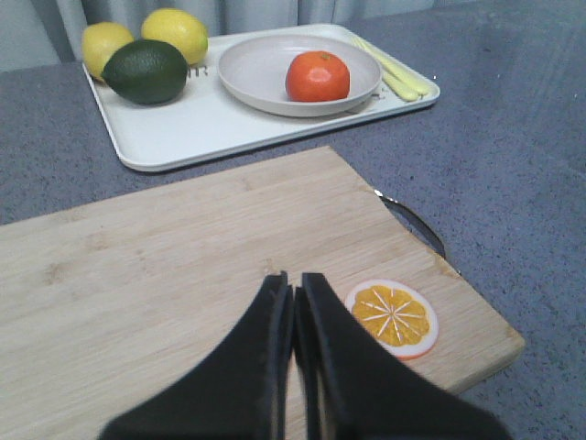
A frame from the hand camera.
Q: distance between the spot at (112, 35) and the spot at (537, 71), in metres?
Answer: 0.561
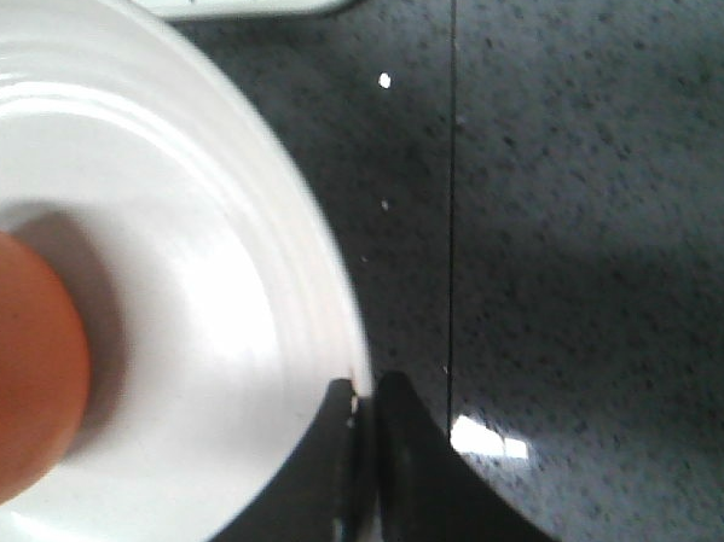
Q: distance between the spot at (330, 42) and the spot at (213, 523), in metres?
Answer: 0.168
